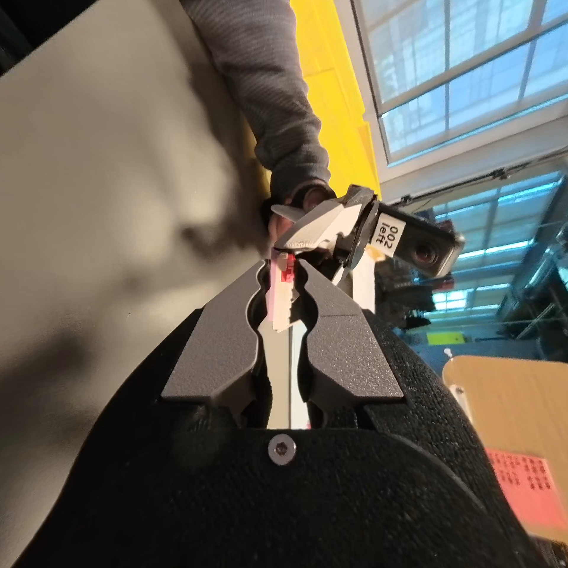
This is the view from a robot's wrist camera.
The image puts the pink sheet @ (522, 491) at a depth of 34.5 centimetres.
Looking through the camera, the cardboard box @ (507, 415) is about 40.0 centimetres away.
Seen from the camera, the spot at pixel (3, 58) lies at a depth of 17.4 centimetres.
The distance from the camera to the spot at pixel (26, 30) comes out to 18.8 centimetres.
The depth gap between the spot at pixel (99, 46) and the farther spot at pixel (550, 79) is 230.1 centimetres.
Of the red brick @ (287, 272) and the spot at pixel (440, 359), the more remote from the camera is the spot at pixel (440, 359).
The range from the camera to the spot at pixel (332, 332) is 8.4 centimetres.
